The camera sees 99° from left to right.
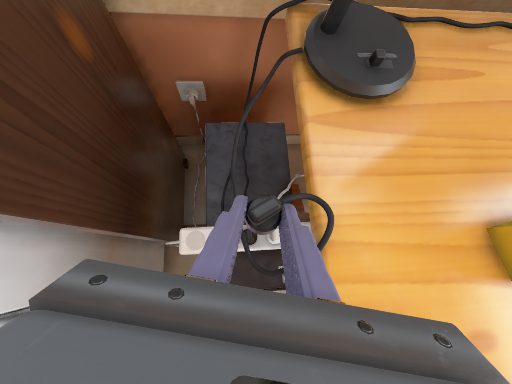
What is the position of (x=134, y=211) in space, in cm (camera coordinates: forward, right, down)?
(48.6, -26.8, 4.3)

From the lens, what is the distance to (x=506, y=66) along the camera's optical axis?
1.051 feet

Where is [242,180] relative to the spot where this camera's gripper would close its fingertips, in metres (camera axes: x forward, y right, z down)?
(0.329, -0.040, -0.046)

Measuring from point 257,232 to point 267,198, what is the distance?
3.4 cm

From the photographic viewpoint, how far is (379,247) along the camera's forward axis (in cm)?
23.4

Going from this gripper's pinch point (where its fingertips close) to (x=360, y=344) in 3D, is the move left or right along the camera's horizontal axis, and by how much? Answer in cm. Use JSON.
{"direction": "right", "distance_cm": 2.2}

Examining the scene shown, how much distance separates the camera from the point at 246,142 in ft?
1.827

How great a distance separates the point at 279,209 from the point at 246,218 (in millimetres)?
31

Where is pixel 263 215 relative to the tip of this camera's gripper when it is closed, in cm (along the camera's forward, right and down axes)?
(-2.6, -0.1, 0.1)

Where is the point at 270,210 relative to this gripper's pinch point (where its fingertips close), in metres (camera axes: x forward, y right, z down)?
(-0.024, 0.005, -0.003)

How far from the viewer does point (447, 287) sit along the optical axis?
22.9 cm

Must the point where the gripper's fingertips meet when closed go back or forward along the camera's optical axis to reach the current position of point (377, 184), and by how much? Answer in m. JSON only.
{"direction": "forward", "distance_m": 0.046}

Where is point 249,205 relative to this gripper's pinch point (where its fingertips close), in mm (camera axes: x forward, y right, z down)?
(-9, -13, -6)

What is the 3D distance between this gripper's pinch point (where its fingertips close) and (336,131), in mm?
142

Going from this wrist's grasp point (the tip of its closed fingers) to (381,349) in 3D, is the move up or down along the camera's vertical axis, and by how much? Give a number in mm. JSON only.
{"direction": "down", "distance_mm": 25}

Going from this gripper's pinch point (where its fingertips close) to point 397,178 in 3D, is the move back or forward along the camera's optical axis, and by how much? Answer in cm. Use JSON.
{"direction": "forward", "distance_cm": 5.0}

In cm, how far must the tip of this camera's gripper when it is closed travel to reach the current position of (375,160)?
15.5

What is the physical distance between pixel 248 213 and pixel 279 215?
3.0 cm

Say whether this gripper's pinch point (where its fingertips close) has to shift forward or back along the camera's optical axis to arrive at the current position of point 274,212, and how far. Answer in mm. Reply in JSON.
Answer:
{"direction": "back", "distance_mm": 22}

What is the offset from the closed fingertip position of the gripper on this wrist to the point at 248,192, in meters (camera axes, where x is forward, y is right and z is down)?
(0.323, -0.025, -0.017)
